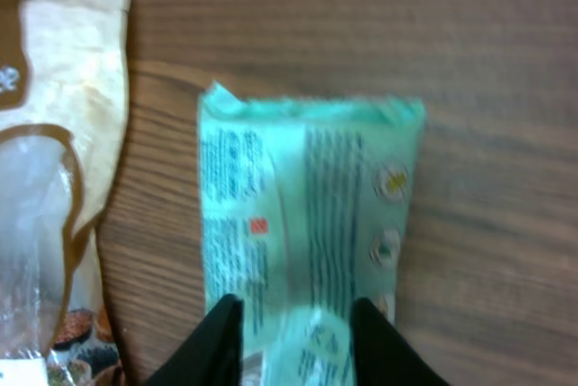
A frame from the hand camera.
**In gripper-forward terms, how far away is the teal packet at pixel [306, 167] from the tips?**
34 millimetres

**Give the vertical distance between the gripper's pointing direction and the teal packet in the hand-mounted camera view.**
up 28 millimetres

